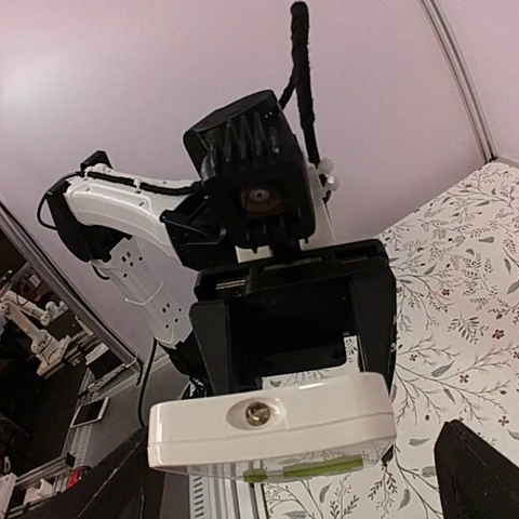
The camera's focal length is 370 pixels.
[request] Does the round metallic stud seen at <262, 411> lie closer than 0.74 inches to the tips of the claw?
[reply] no
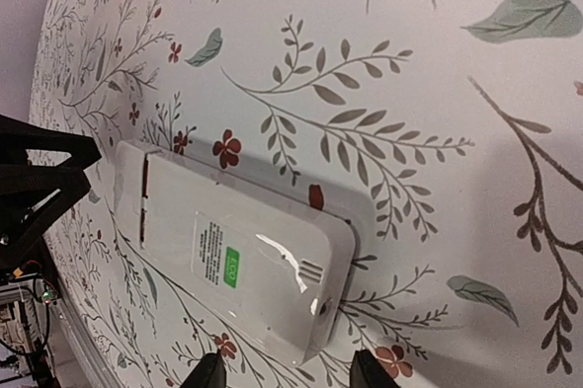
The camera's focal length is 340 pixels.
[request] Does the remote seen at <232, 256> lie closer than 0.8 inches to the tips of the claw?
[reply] no
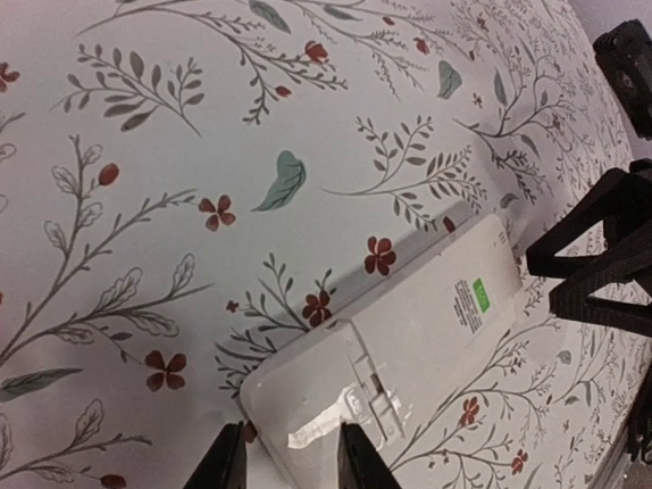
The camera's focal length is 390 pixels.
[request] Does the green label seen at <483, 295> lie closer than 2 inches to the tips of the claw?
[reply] no
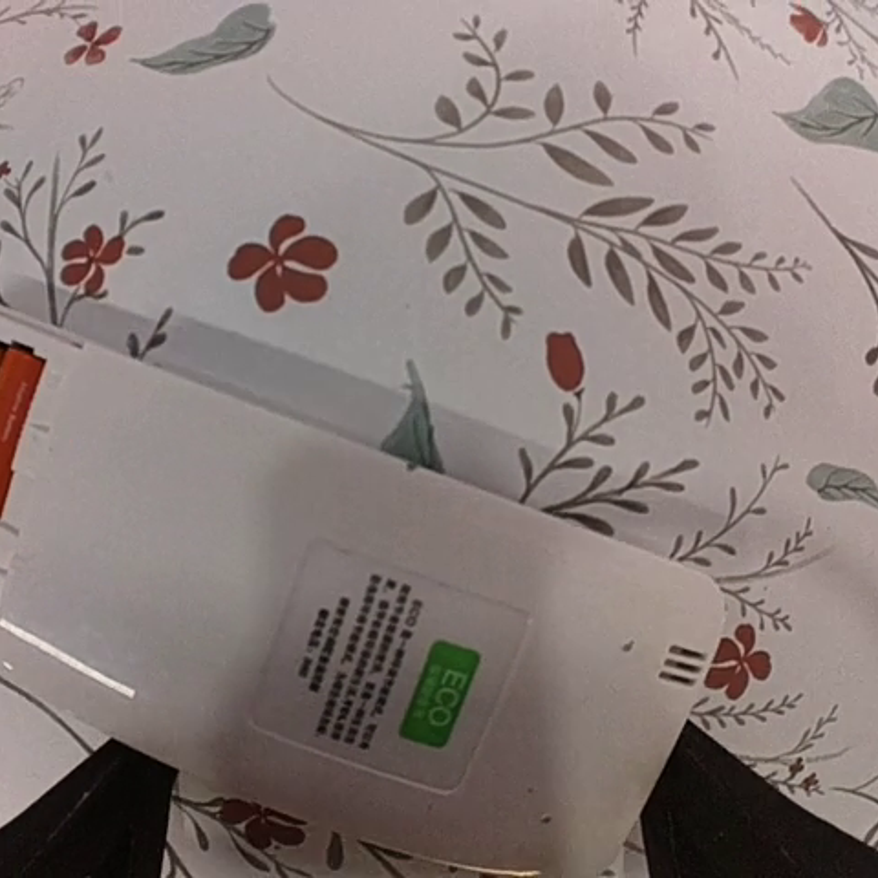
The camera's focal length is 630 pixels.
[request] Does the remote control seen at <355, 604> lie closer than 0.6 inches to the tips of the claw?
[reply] no
